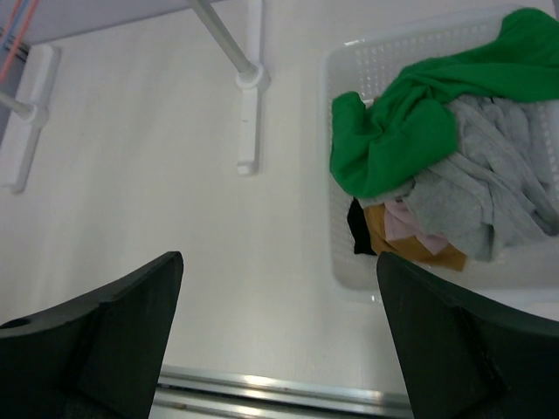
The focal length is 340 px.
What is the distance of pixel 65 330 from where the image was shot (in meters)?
0.070

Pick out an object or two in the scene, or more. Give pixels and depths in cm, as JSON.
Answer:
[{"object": "grey garment", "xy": [498, 192], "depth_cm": 31.9}, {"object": "ochre garment", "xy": [419, 246], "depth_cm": 40.9}]

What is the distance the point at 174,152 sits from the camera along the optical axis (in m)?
0.626

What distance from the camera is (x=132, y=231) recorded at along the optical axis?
606 mm

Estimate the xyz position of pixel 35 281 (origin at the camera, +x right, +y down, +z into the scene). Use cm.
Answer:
(-47.1, 13.0, 64.3)

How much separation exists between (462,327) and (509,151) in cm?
30.3

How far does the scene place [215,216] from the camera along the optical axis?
1.854 ft

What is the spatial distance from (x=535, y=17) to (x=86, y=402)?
50.2cm

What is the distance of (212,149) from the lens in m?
0.602

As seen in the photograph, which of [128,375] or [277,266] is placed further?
[277,266]

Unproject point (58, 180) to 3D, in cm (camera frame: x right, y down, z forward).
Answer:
(-46.1, -6.8, 69.7)

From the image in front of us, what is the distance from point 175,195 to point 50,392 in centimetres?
55.7

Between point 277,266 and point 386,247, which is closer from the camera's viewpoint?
point 386,247

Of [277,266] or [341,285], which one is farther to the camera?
[277,266]

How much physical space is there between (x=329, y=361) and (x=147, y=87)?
61.5cm

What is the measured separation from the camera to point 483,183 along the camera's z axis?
0.324 m

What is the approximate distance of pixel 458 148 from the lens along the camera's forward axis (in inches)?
12.98

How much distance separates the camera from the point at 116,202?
0.636 meters
